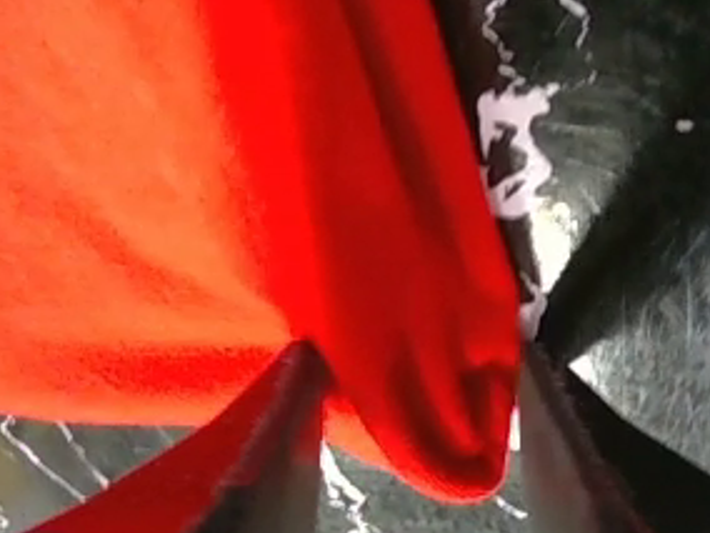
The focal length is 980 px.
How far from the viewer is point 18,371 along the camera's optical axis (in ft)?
0.63

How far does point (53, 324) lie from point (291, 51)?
8.9 centimetres

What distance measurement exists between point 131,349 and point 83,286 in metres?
0.01

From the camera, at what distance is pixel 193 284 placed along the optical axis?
0.485ft

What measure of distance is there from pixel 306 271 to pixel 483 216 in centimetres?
2.4

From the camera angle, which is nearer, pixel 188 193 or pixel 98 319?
pixel 188 193

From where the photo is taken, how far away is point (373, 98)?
11.3 cm

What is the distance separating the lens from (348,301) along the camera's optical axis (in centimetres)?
12.7

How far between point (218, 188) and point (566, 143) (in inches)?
1.77

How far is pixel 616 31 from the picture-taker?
10.3cm

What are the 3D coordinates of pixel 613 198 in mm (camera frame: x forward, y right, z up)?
(120, 32, 8)

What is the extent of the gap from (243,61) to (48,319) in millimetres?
82

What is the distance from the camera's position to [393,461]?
147 millimetres

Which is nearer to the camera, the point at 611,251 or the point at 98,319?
the point at 611,251

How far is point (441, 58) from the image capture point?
11.1 cm

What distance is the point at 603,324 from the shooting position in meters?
0.14

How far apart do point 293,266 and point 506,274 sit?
0.094 ft

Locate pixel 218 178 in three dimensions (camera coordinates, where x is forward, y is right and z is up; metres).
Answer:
(0.127, -0.017, 0.011)

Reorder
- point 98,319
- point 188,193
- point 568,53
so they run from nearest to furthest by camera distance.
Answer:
1. point 568,53
2. point 188,193
3. point 98,319

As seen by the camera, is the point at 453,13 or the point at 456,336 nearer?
the point at 453,13

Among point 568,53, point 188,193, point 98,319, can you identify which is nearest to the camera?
point 568,53

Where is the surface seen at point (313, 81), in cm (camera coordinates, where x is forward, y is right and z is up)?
(10.9, -0.4, 2.1)

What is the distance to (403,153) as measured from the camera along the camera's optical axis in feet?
0.39
